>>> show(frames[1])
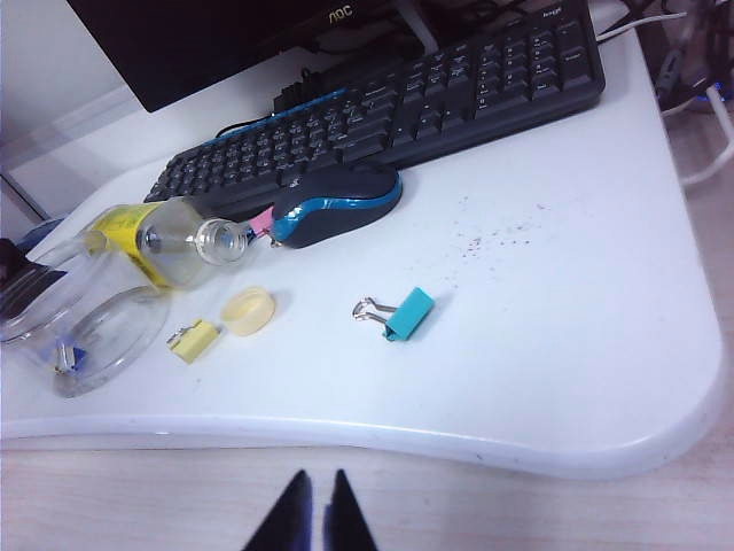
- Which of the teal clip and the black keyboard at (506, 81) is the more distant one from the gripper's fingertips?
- the black keyboard
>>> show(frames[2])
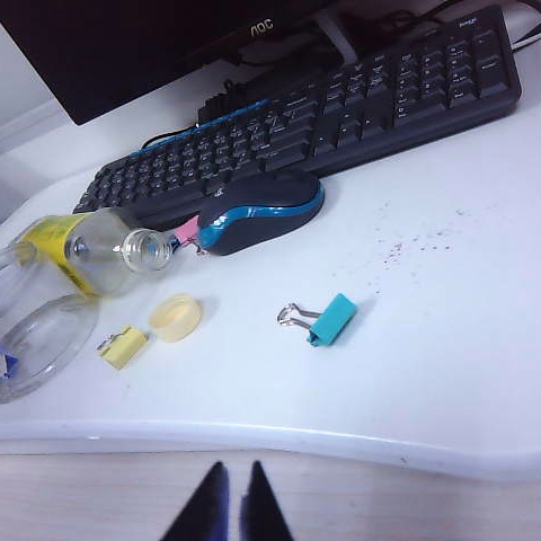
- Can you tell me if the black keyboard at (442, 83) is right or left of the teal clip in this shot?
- right
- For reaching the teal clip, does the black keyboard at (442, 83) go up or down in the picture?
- down
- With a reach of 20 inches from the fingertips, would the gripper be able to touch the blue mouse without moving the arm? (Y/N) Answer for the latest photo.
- Y
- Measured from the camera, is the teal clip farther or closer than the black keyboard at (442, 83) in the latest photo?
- closer
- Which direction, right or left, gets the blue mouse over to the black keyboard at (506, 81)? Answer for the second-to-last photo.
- right
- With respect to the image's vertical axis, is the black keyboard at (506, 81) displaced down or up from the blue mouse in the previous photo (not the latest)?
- up
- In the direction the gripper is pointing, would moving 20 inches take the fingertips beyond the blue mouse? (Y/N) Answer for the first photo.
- Y
